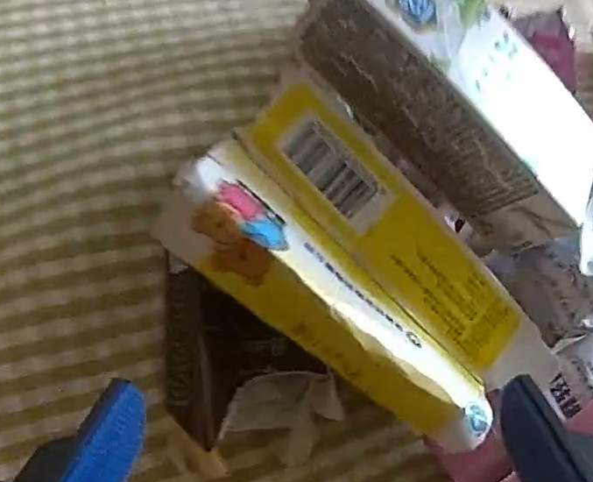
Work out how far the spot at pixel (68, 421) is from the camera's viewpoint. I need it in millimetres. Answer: I'd say 159 mm.
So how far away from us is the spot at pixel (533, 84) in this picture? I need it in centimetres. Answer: Depth: 16.3 cm.
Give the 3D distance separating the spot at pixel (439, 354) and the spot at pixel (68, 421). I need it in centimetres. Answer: Just about 12.1 cm.
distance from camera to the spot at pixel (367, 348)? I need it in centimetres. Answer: It's about 13.9 cm away.
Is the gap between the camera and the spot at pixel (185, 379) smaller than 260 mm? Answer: yes
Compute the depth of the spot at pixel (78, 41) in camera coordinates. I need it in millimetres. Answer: The camera is 215 mm from the spot at pixel (78, 41).
